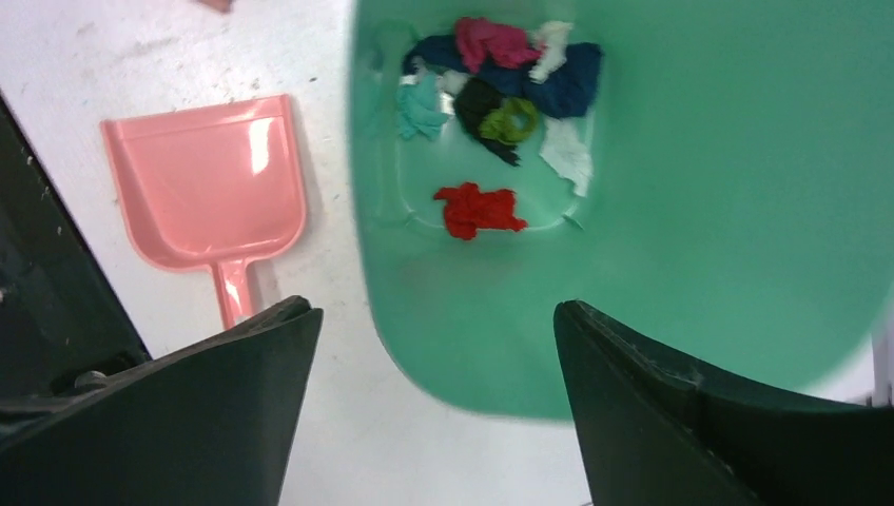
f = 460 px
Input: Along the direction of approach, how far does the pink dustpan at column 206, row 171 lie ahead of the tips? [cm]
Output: 21 centimetres.
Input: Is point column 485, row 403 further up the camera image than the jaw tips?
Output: No.
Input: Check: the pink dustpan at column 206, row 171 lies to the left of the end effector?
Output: Yes.
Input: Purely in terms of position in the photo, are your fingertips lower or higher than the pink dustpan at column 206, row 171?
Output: Lower.
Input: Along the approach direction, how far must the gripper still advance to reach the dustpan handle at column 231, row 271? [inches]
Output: 6 inches.
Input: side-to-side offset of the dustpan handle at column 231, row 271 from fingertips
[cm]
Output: 17 centimetres to the left.
